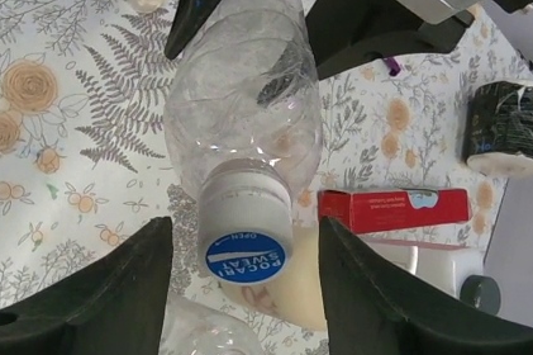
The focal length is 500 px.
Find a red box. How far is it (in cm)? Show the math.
Position in the image: (398, 209)
Edges: (394, 191), (394, 229)
Size in the image = 229 − 191 = 38 px
Physical size ≈ 3.9 cm
Depth = focal length × physical size ÷ size in the image = 500 × 3.9 ÷ 38 = 51.3 cm
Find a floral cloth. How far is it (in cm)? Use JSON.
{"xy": [8, 83], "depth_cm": 36.6}
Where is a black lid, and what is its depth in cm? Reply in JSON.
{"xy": [480, 292], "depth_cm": 37.3}
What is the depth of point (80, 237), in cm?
38.9
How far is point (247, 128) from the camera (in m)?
0.173
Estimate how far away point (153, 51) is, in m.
0.430
